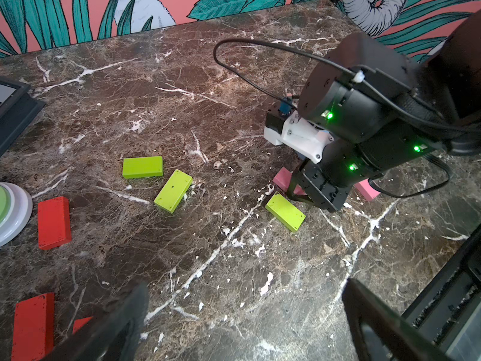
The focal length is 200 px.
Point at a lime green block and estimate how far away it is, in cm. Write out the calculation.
Position in the image: (174, 189)
Endpoints: (165, 184), (183, 196)
Apparent span = sqrt((183 - 165)^2 + (196 - 184)^2) = 22 px
Actual span: about 3.4 cm
Depth = focal length * actual span / apparent span = 200 * 3.4 / 22 = 30.9 cm
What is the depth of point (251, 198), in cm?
34.3
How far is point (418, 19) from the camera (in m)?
0.575
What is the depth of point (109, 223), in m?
0.293
